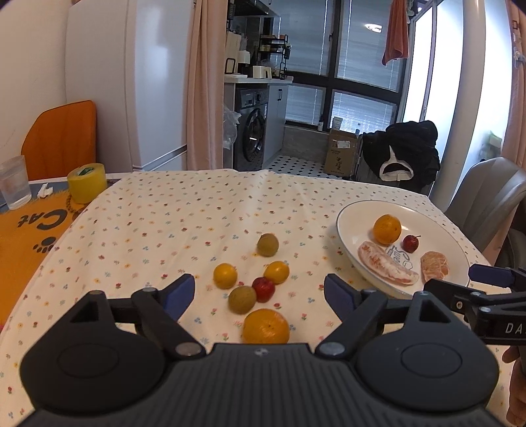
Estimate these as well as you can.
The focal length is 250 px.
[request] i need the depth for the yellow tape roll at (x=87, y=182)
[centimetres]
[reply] It's roughly 35.0 cm from the lens.
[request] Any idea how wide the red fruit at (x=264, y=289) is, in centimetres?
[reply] I'd say 2.1 cm.
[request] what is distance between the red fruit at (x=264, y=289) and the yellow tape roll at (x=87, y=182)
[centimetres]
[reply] That's roughly 35.7 cm.
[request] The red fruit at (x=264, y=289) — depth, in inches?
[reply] It's roughly 9.0 in from the lens.
